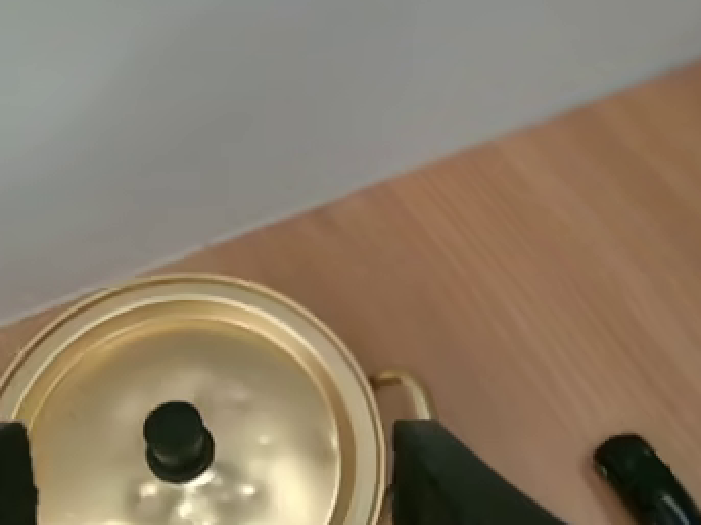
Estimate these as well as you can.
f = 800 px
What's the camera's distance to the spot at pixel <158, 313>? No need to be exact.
353 mm.

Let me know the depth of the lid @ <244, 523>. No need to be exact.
309 mm.

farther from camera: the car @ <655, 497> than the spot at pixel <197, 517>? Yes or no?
Yes.

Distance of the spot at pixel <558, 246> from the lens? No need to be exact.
485 mm.

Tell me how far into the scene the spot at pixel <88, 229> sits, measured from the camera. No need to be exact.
398 mm.

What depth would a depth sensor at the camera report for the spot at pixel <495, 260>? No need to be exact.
476 mm.

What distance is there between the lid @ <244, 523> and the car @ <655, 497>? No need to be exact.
202 mm.

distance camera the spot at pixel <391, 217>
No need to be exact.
485 mm.

